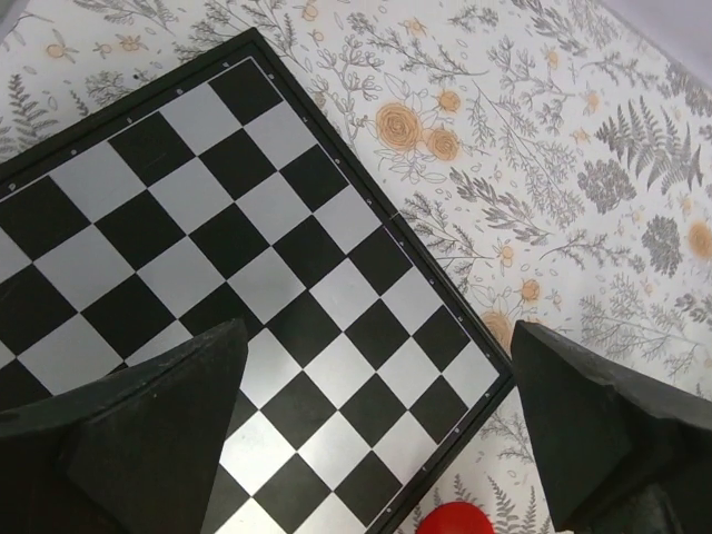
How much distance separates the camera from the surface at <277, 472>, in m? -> 0.292 m.
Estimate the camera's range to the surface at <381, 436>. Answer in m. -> 0.317 m.
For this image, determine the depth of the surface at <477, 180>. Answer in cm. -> 39.6 cm.
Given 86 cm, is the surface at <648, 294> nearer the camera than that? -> Yes.
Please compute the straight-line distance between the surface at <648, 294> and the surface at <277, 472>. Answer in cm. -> 38.0 cm.
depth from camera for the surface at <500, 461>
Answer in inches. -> 14.5 in.
